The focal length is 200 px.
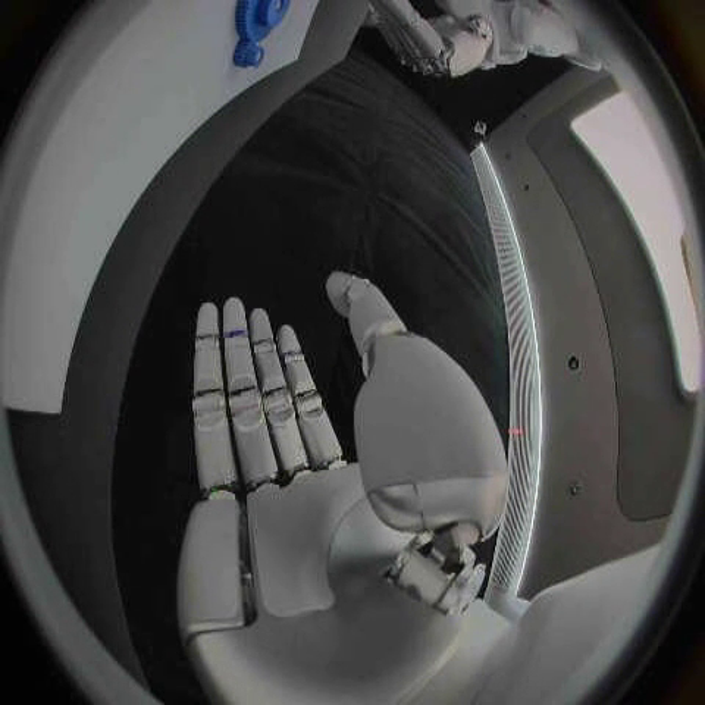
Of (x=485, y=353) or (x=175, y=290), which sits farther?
(x=485, y=353)

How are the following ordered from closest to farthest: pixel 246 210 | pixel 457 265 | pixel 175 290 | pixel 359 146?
pixel 175 290
pixel 246 210
pixel 359 146
pixel 457 265

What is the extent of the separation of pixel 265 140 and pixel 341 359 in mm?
718

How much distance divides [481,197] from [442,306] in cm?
145.7

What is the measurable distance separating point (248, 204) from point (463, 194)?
1569mm

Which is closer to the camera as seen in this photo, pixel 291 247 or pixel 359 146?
pixel 291 247

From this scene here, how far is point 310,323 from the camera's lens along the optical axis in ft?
1.818

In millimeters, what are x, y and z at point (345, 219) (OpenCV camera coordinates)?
(-2, -386, 662)

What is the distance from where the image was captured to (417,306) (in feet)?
2.547

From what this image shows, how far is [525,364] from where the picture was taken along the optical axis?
1.074 m

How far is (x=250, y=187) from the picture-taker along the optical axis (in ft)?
1.679

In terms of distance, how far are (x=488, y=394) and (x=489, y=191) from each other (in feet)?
5.443

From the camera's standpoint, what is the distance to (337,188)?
66.3 cm

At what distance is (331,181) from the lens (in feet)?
2.150

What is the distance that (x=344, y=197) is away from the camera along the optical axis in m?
0.673

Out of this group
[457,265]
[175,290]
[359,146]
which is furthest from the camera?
[457,265]

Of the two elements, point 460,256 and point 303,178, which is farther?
point 460,256

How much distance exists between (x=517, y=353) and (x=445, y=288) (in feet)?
2.677

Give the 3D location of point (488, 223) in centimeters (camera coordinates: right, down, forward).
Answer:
(128.2, -93.3, 138.7)

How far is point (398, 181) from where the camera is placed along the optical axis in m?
0.851

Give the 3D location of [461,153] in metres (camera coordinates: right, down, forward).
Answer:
(1.214, -1.680, 1.482)

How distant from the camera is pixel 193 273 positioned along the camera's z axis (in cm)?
41.8

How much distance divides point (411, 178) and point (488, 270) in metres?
0.792
